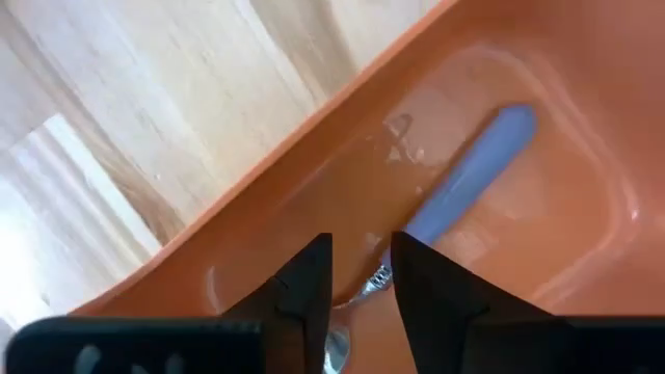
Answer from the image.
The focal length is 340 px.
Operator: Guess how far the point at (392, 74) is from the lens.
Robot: 13.2 cm
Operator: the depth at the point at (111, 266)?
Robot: 15.0 cm
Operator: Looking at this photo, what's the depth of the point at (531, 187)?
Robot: 13.9 cm
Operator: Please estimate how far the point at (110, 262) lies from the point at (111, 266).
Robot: 0.2 cm
